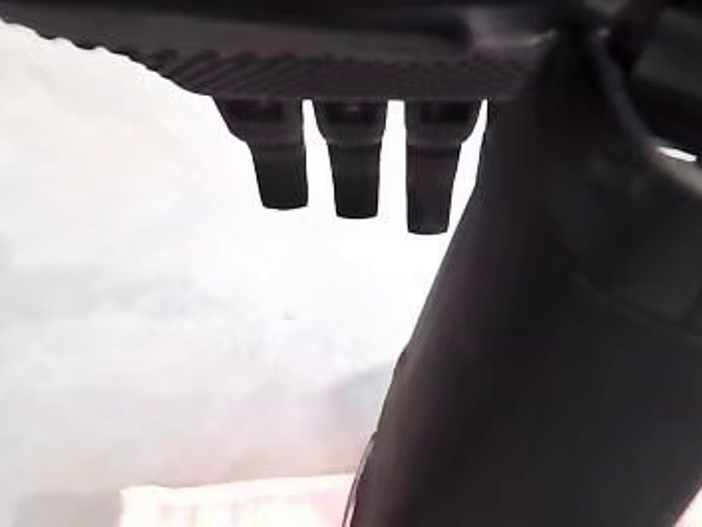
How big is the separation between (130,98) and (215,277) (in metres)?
0.108

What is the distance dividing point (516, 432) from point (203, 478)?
312mm

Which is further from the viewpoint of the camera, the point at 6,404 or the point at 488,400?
the point at 6,404

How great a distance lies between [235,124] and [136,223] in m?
0.226

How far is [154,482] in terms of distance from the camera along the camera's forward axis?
1.122ft

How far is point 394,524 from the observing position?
0.265ft

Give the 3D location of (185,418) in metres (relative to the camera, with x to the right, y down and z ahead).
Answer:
(-0.089, 0.085, 0.343)

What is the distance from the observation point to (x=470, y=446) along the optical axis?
0.067 meters

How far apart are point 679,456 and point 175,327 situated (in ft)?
1.026

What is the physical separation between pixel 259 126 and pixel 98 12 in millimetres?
80

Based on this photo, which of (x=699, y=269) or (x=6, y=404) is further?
(x=6, y=404)

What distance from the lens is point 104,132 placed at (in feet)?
1.131

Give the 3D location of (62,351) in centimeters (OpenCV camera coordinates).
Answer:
(-15.4, 4.8, 34.4)

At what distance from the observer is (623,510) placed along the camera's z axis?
64 millimetres

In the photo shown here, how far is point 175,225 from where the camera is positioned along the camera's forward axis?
34.4 cm

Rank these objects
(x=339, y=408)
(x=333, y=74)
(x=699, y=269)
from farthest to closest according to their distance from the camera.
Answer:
1. (x=339, y=408)
2. (x=333, y=74)
3. (x=699, y=269)

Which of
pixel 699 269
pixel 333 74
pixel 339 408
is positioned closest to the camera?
pixel 699 269

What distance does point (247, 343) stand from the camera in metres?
0.342

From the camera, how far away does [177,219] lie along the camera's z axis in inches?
13.53

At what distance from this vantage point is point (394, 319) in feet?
1.116

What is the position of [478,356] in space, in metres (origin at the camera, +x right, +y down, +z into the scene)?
(0.014, 0.010, 0.063)

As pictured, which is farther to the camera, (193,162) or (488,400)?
(193,162)

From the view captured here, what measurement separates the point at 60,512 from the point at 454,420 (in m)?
0.342
